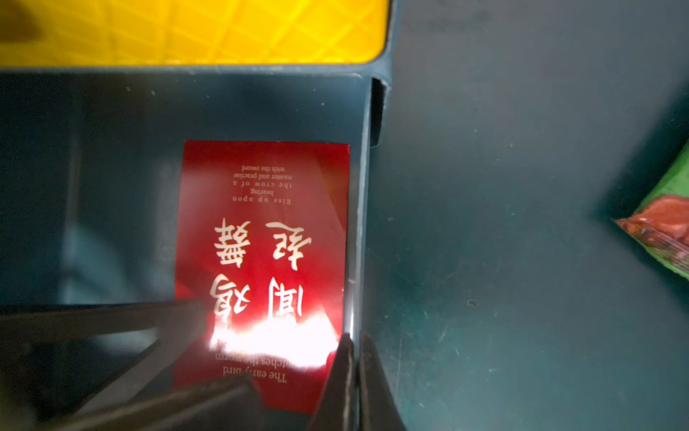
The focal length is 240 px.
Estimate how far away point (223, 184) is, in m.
0.142
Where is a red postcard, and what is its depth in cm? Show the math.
Position in the image: (262, 222)
Edges: (175, 272), (344, 279)
Size in pixels = √((344 - 175)² + (279 - 272)²) = 169 px
Real size ≈ 9.9 cm
Distance = focal length × real size / size in pixels = 240 × 9.9 / 169 = 14.1 cm
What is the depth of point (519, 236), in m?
0.141
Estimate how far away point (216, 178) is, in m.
0.143
